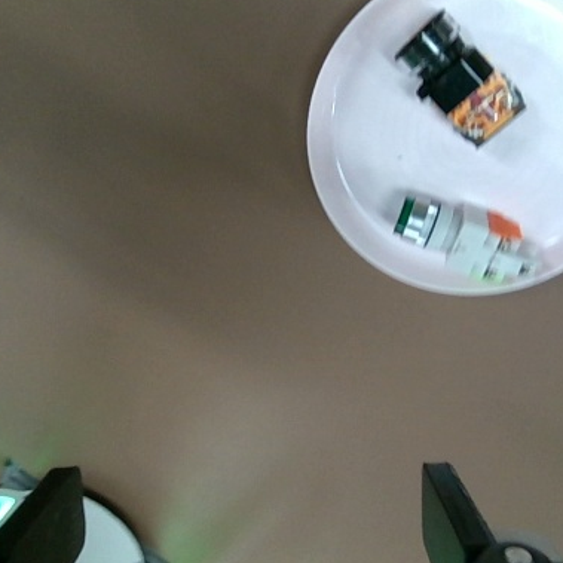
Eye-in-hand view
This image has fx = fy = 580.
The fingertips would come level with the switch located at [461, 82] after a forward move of 0.142 meters.
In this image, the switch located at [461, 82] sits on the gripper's right.
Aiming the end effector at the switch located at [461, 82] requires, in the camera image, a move up.
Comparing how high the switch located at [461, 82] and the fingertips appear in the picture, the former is higher.
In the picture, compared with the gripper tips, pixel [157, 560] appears lower.
